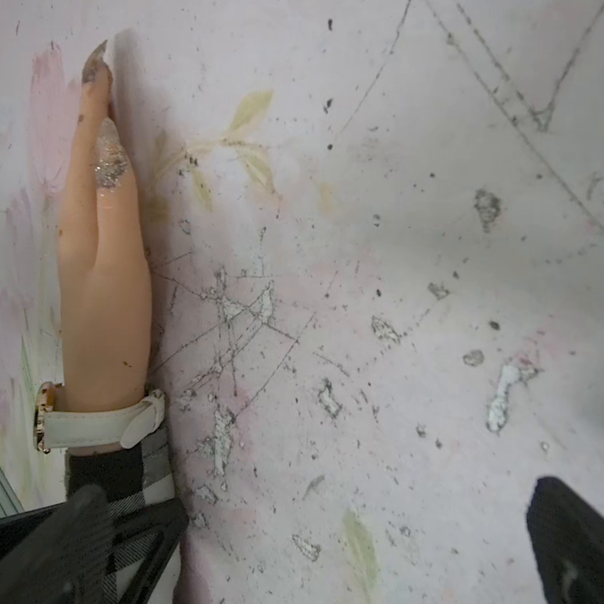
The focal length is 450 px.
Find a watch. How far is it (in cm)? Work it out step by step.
Location: (63, 429)
Edges: (34, 416), (160, 425)
Size in pixels = √((160 − 34)² + (425 − 416)²) = 126 px
True size ≈ 6.6 cm
Depth = focal length × true size / size in pixels = 450 × 6.6 / 126 = 23.6 cm
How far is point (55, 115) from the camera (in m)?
0.338
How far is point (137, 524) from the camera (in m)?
0.225
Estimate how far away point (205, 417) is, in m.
0.230
